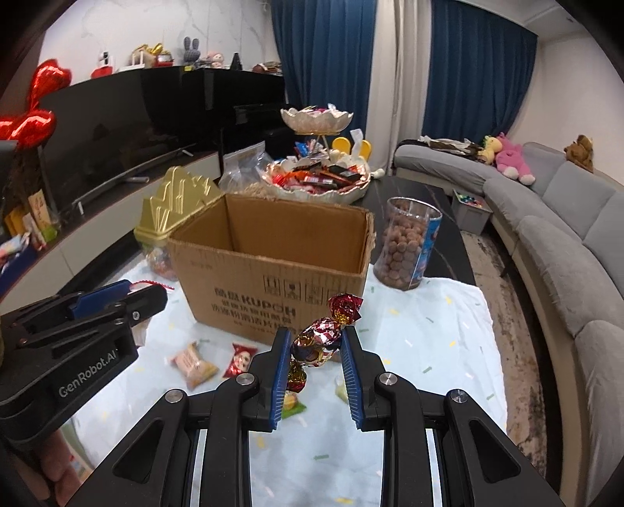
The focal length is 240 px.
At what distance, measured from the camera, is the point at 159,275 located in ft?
1.36

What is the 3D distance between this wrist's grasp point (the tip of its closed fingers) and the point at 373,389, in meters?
0.06

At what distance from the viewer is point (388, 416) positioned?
2.39 inches

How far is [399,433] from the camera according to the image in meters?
0.05

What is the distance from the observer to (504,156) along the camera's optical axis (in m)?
1.52

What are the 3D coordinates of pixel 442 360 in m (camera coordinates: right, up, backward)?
(0.182, -0.133, -0.292)

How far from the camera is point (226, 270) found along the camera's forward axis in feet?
0.79

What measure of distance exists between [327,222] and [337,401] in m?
0.24

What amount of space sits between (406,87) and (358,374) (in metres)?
2.75

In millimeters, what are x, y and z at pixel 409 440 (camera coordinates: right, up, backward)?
(24, -44, -46)

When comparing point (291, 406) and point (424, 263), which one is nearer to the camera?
point (291, 406)

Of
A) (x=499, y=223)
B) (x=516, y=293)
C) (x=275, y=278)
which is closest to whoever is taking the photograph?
(x=275, y=278)

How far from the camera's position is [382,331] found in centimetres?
33.9

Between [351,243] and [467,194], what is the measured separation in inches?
67.84

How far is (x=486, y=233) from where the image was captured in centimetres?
145.7

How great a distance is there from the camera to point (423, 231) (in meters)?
0.34

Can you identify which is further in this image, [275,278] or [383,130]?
[383,130]

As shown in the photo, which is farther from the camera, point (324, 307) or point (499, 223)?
point (499, 223)

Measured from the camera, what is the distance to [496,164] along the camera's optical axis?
5.559ft

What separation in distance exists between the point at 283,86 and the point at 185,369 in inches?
117.76

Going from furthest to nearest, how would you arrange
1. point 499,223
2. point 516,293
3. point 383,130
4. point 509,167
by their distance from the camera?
point 383,130, point 509,167, point 499,223, point 516,293

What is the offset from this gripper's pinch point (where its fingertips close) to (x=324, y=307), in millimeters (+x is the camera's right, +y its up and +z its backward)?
(7, -2, -104)

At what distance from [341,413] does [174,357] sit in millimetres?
240

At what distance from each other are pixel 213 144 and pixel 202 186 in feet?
4.96

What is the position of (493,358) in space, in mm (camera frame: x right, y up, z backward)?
(281, -143, -282)

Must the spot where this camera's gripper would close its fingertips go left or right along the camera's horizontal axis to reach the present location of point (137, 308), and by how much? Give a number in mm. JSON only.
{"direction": "left", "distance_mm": 104}

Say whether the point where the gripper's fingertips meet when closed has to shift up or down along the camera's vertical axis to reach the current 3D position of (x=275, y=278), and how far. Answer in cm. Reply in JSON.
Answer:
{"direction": "up", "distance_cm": 2.7}
